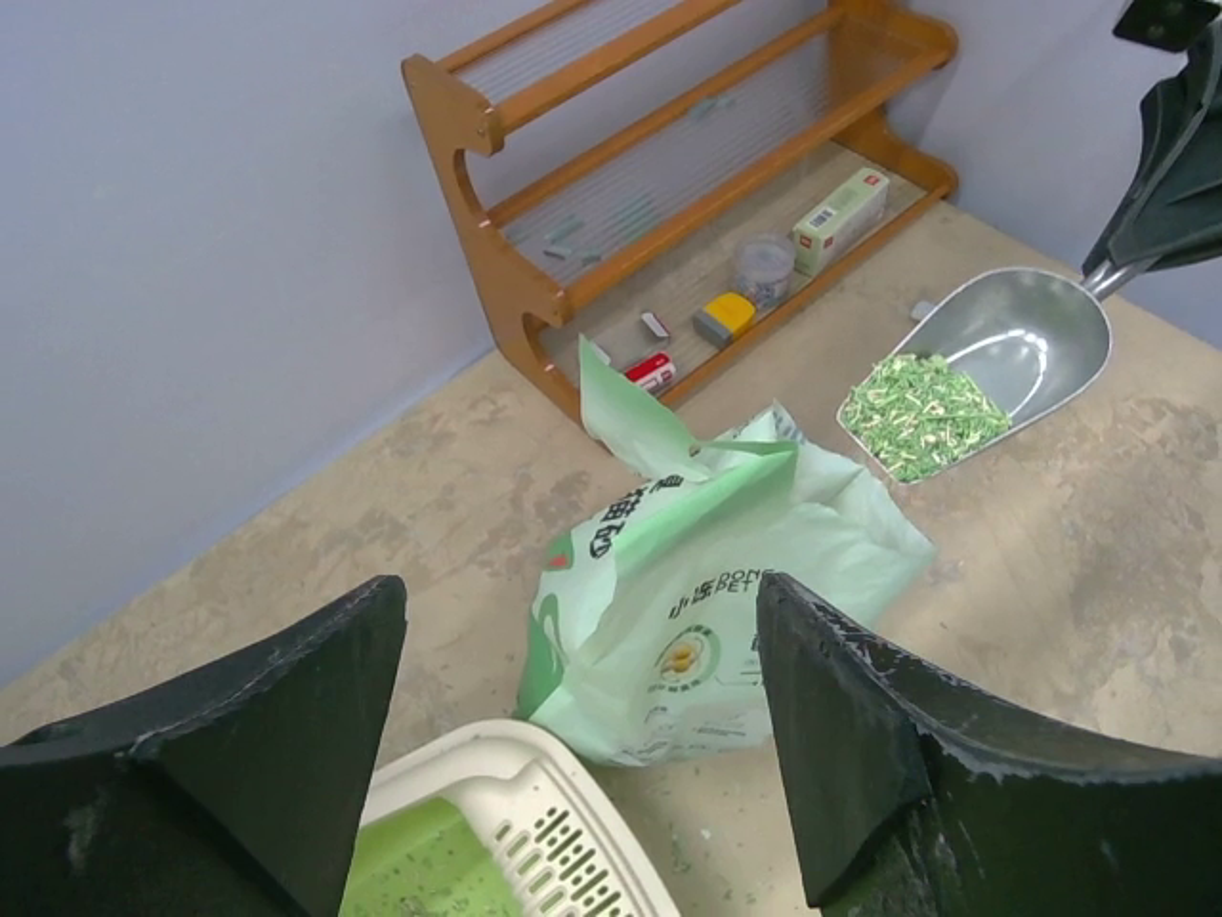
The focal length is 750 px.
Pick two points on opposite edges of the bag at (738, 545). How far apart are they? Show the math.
Physical size ≈ 22.5 cm
Edges: (700, 756), (764, 410)
Size in pixels = √((764 - 700)² + (756 - 410)²) = 352 px
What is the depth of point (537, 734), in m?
0.48
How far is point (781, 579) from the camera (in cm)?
14.1
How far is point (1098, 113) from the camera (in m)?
0.65
